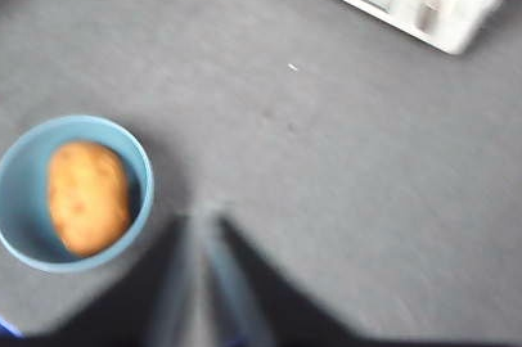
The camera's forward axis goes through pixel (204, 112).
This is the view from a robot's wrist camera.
What are the camera-frame x, y, z coordinates of the potato, in mm? The axes are x right, y down, z forward.
=> [-87, 59, 430]
